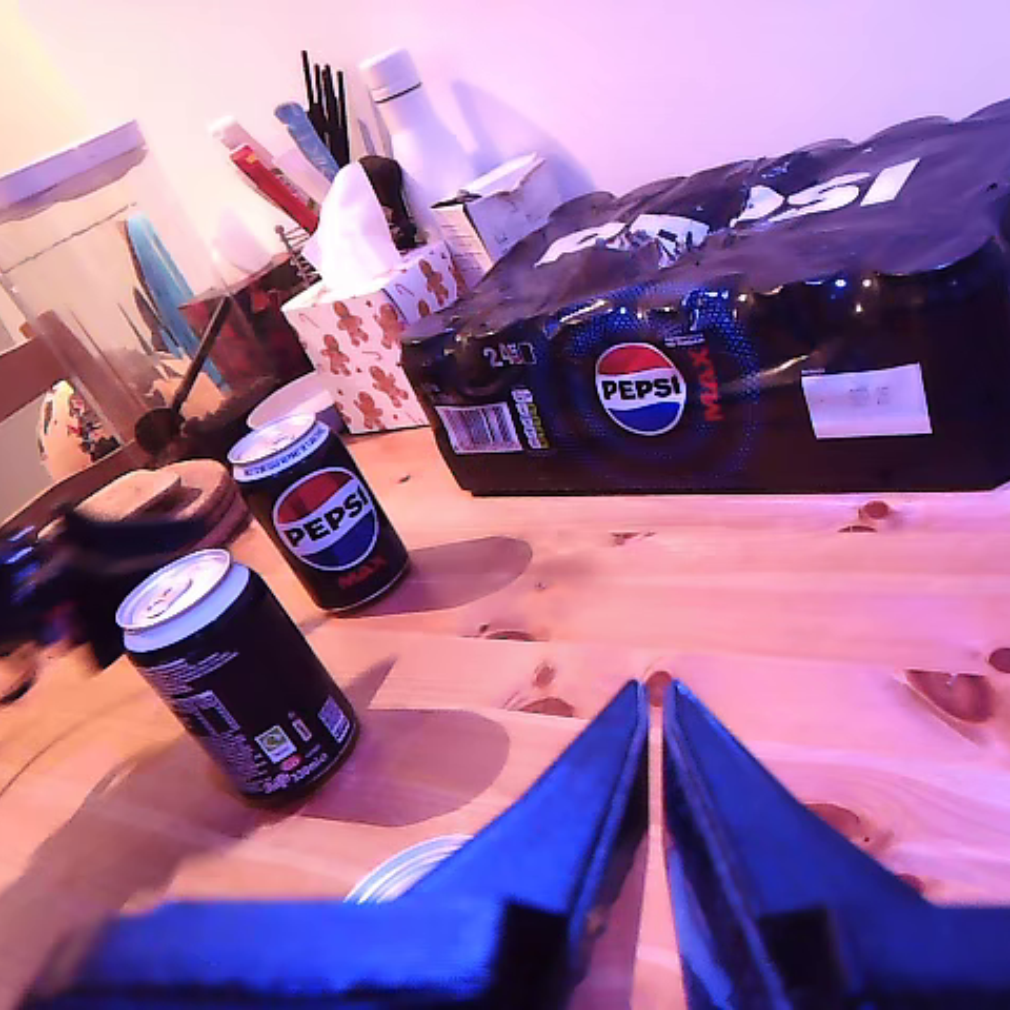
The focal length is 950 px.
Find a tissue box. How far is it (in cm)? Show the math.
Location: (352, 331)
Edges: (367, 286), (415, 425)
Size in the image = √((415 - 367)² + (425 - 286)²) = 147 px
Physical size ≈ 12.5 cm
Depth = focal length · physical size / size in the image = 950 · 12.5 / 147 = 80.8 cm
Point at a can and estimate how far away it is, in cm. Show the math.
Location: (211, 640)
Edges: (160, 571), (317, 784)
Size in the image = √((317 - 160)² + (784 - 571)²) = 265 px
Physical size ≈ 12.5 cm
Depth = focal length · physical size / size in the image = 950 · 12.5 / 265 = 44.8 cm
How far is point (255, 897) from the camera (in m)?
0.42
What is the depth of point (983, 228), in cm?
44.2
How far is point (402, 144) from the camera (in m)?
0.80
